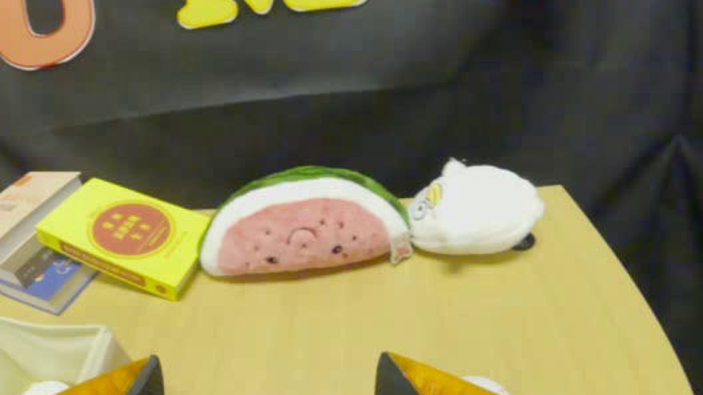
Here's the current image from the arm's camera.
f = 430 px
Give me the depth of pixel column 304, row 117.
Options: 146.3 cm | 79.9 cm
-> 79.9 cm
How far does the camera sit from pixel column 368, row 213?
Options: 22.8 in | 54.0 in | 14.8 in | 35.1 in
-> 22.8 in
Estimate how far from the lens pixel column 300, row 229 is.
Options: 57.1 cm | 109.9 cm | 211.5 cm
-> 57.1 cm
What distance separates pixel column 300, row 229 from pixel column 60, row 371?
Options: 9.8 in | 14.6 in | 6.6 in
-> 14.6 in
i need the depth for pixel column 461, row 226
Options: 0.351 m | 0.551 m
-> 0.551 m
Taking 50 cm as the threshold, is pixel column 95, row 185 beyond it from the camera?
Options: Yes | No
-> Yes
